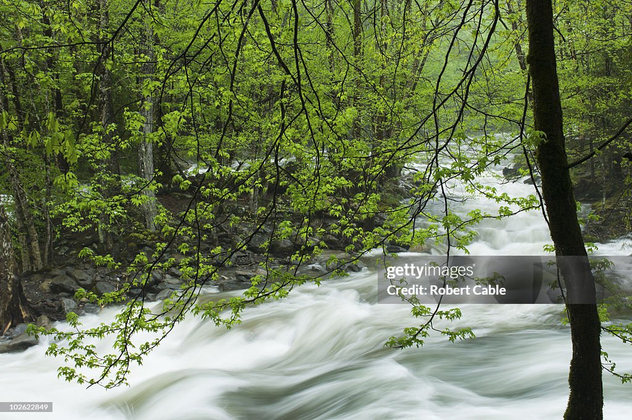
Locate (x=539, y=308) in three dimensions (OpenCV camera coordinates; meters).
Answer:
(4.32, 1.91, 8.89)

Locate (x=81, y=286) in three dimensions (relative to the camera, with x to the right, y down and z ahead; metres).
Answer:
(-5.50, 1.78, 10.74)

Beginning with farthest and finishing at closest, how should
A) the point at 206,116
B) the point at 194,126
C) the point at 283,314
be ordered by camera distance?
the point at 206,116 > the point at 283,314 > the point at 194,126

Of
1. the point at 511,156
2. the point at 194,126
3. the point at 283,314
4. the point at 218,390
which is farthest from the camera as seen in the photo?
the point at 511,156

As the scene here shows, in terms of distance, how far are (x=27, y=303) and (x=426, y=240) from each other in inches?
435

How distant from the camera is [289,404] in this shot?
250 inches

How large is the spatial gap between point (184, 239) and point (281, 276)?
1016cm

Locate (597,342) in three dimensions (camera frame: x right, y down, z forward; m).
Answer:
(1.65, 0.78, 2.70)

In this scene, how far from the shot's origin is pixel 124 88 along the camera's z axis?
15844 mm

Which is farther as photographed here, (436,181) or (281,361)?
(281,361)

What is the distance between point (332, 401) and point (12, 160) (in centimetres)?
844

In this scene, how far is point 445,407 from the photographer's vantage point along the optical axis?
566 cm

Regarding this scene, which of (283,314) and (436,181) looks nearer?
(436,181)

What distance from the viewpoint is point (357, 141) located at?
7684 mm

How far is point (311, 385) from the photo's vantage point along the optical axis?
6824mm

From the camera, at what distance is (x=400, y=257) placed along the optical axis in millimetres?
12281

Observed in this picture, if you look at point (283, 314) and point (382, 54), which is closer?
point (382, 54)

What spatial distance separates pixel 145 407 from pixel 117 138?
191 inches

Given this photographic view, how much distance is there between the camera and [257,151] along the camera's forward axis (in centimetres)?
1308

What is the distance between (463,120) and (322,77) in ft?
21.6

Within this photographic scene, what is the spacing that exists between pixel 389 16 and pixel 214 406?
5388mm

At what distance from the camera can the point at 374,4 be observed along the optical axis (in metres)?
3.31

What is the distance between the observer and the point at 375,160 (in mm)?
7395
